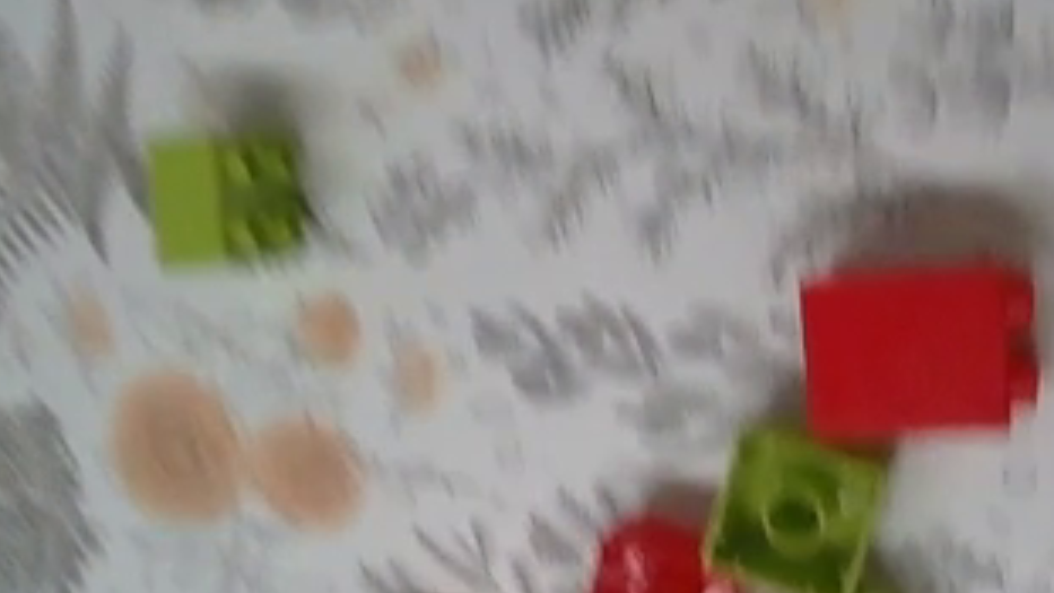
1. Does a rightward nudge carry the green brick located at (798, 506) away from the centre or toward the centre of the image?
Away from the centre.
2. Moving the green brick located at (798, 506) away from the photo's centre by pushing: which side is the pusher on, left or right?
Left.
